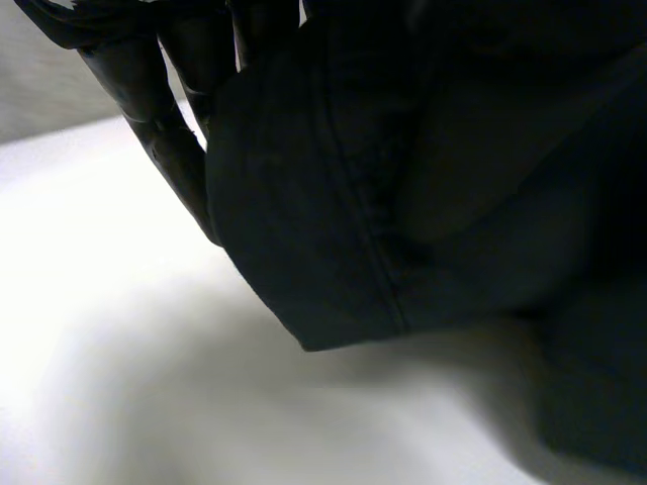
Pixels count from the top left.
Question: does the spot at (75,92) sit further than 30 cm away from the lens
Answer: yes

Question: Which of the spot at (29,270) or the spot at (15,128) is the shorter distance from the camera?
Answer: spot at (29,270)

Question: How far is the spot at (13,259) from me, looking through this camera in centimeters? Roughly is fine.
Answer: 29

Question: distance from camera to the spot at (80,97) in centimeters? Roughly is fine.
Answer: 56

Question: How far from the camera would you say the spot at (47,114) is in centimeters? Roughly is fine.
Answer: 54

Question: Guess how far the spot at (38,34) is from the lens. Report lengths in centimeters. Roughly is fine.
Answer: 51

